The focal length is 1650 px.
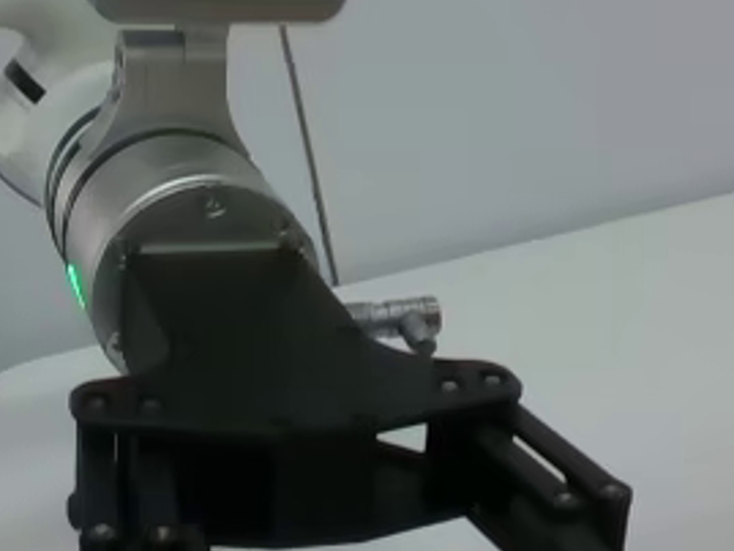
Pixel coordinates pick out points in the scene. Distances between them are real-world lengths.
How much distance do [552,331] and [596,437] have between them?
0.127 m

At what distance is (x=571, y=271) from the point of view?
811mm

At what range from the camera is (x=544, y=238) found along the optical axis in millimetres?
877

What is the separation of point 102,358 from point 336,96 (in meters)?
0.181

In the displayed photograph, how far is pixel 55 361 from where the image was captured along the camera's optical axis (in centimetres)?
83.9

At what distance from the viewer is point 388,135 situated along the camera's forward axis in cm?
86.0

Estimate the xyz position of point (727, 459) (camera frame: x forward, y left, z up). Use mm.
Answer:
(569, -120, -61)

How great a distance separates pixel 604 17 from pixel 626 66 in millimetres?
29

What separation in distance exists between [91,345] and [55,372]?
40 mm

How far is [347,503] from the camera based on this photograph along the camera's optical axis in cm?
35.9

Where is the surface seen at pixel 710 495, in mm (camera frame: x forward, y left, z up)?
(546, -110, -70)

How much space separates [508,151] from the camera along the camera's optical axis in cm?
87.1

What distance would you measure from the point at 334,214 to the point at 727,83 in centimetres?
21.8

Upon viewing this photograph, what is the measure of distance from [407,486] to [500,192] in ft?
1.689

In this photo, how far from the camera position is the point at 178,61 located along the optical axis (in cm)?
46.9

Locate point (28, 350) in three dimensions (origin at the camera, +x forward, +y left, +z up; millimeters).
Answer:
(857, 177, -39)

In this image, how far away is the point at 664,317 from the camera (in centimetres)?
71.6

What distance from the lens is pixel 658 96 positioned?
0.877 m
